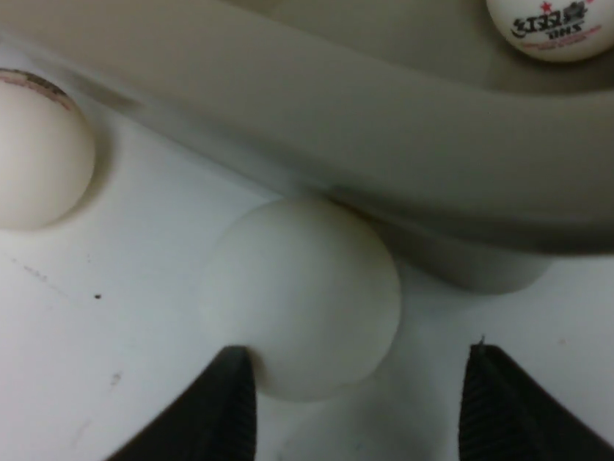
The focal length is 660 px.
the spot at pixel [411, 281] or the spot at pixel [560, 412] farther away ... The spot at pixel [411, 281]
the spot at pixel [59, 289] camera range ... 20.0 cm
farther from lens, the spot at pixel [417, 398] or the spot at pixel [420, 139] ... The spot at pixel [417, 398]
